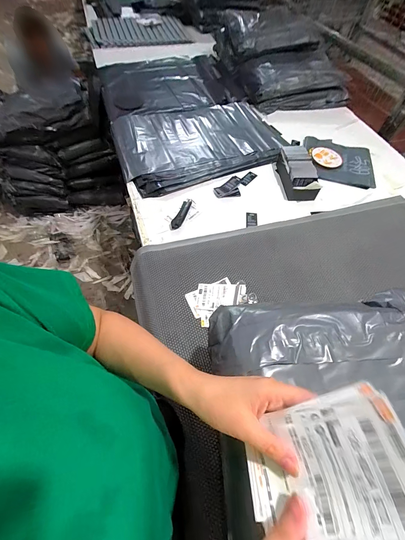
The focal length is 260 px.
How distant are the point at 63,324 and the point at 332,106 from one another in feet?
5.26

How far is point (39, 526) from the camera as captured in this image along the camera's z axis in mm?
176

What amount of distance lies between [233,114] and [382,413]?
1404 mm

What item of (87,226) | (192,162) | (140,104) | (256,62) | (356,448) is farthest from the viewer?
(87,226)

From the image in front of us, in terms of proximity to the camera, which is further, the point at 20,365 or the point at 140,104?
the point at 140,104

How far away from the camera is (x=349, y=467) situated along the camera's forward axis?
0.19m

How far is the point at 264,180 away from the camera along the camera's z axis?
99.4 centimetres

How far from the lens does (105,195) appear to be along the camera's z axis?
1847 mm

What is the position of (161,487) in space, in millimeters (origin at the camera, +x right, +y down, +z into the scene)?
(-48, 257, 304)

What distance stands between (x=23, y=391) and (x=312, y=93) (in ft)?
5.16

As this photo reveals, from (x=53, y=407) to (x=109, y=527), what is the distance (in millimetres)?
110

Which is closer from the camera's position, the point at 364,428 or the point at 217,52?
the point at 364,428

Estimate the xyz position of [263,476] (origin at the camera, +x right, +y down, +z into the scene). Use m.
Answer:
(0.055, 0.184, 0.229)

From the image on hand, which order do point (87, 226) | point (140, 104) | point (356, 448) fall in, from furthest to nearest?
point (87, 226)
point (140, 104)
point (356, 448)

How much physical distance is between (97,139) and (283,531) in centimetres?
168.6

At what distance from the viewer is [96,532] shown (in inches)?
8.09

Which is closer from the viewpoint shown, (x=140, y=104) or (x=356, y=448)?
(x=356, y=448)

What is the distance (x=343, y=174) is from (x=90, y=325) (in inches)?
42.18

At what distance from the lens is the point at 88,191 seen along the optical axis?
71.41 inches

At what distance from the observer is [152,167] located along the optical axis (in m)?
0.97

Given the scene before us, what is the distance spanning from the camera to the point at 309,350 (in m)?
0.35

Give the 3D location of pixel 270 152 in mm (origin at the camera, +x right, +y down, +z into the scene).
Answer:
(284, -489, 1068)

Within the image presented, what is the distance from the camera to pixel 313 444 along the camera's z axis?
211mm
